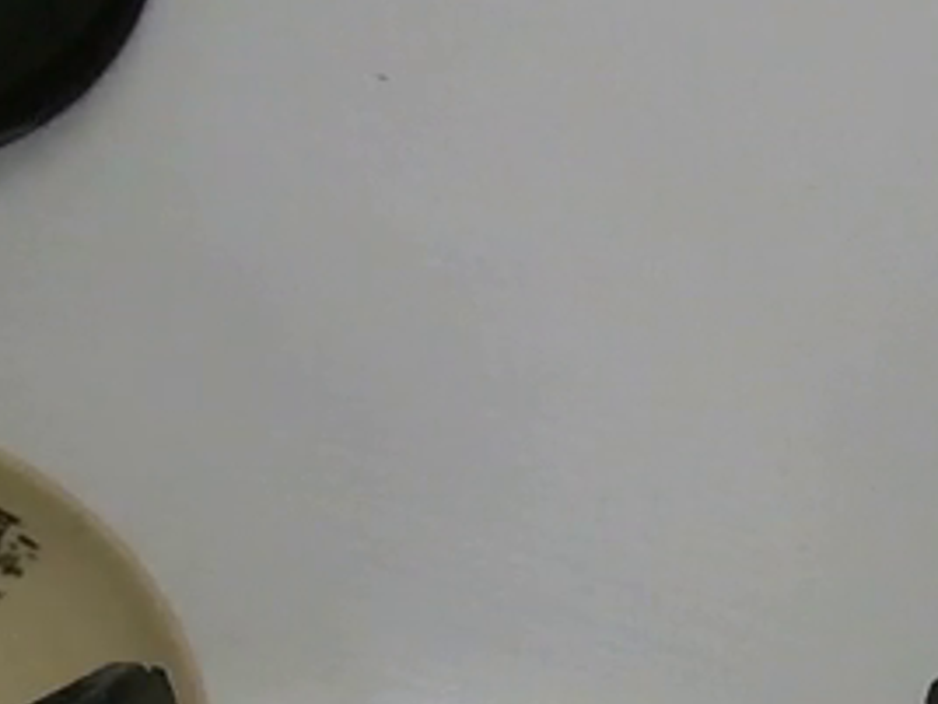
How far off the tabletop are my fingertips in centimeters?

The drop is 17.7cm.

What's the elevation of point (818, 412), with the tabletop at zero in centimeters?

It's 0.0cm up.

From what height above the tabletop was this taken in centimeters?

It's 30.4cm up.

